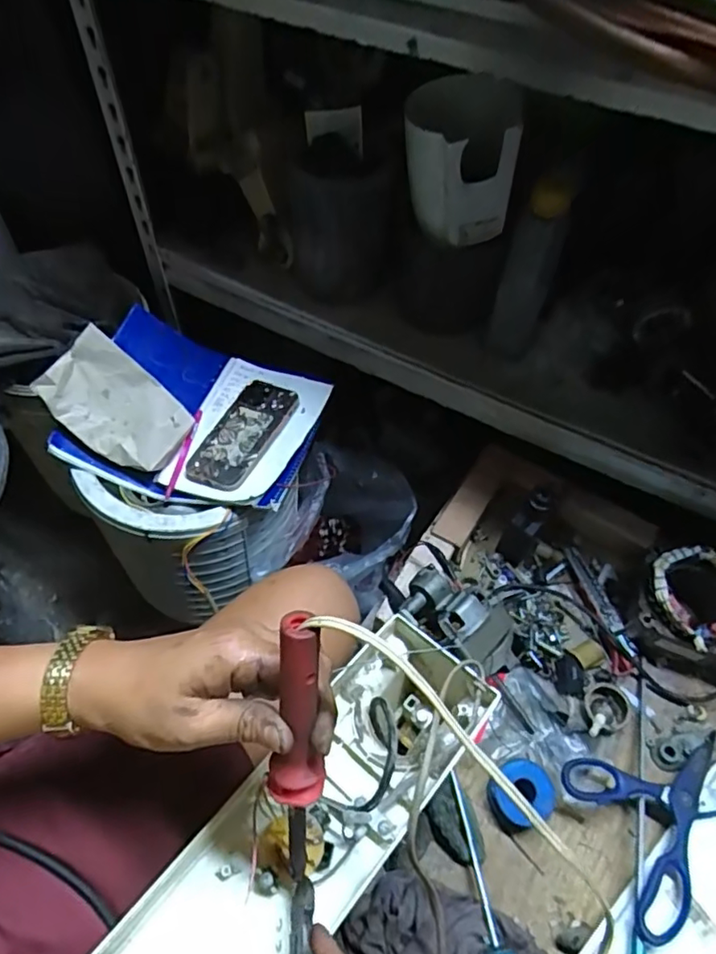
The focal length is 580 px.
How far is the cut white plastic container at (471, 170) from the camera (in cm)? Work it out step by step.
Endpoints: (463, 74), (463, 247)
True size ≈ 19.4 cm
Size in pixels = 247 − 74 = 173 px
Distance = focal length × true size ÷ size in pixels = 580 × 19.4 ÷ 173 = 65.0 cm
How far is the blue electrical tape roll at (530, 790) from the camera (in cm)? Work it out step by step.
Endpoints: (521, 758), (521, 831)
True size ≈ 6.7 cm
Size in pixels = 831 − 758 = 73 px
Distance = focal length × true size ÷ size in pixels = 580 × 6.7 ÷ 73 = 53.2 cm
